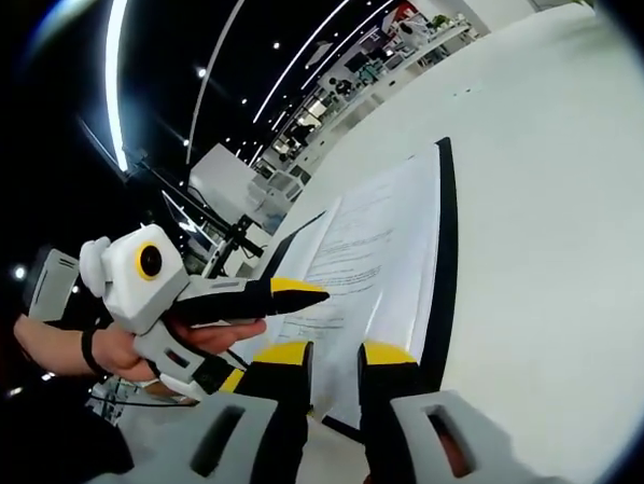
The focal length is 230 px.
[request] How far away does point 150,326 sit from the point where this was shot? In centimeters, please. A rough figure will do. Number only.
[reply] 12
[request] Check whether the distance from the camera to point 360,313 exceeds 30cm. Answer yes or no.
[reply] no
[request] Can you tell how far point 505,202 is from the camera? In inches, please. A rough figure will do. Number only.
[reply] 5
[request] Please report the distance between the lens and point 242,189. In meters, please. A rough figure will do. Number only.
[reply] 4.38
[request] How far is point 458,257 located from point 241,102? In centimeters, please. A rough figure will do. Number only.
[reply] 532
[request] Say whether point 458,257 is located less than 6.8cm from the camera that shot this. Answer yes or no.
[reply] no
